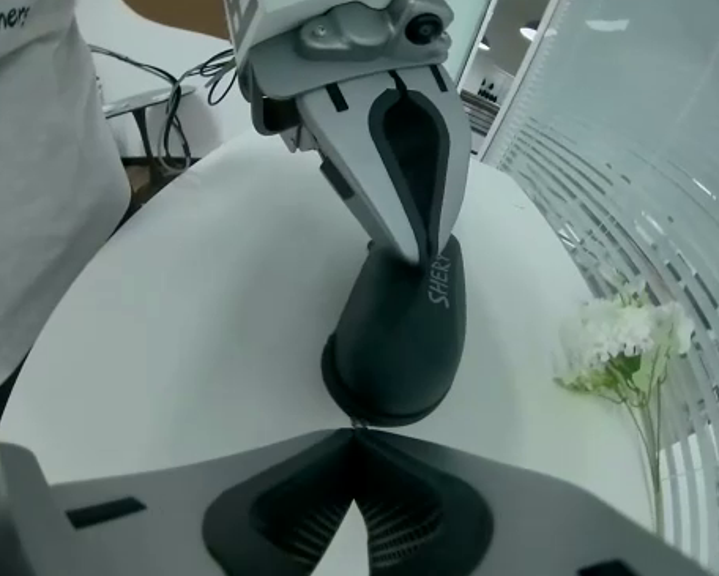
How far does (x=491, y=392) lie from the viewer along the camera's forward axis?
144 mm

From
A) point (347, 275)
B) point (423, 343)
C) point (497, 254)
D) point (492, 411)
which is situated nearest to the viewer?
point (423, 343)

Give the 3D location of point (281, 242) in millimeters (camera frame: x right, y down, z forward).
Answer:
(-68, -41, 203)

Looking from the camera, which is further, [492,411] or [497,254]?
[497,254]

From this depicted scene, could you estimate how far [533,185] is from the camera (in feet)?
1.612

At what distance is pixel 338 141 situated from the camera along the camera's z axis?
0.305 feet

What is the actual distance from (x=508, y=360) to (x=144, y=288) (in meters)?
0.288

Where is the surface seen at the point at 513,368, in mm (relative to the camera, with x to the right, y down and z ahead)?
(119, 59, 160)

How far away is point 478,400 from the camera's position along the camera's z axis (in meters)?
0.138

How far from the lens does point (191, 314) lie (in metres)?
0.141

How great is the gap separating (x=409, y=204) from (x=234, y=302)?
12.8cm

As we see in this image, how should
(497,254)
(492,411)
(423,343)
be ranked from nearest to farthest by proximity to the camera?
1. (423,343)
2. (492,411)
3. (497,254)

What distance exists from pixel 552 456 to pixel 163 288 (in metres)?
0.310

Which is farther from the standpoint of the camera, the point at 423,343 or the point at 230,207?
the point at 230,207

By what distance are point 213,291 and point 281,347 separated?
0.229ft

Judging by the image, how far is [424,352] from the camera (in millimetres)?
99

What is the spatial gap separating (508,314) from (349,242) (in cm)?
16.0

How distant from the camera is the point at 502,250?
0.884 feet

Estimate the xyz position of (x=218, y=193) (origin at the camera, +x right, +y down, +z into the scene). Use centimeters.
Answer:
(-15.6, -10.9, 23.8)

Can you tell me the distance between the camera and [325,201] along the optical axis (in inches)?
10.19

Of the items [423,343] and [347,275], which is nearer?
[423,343]

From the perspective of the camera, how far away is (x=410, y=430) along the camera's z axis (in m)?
0.118

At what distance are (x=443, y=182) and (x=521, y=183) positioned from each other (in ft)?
1.985
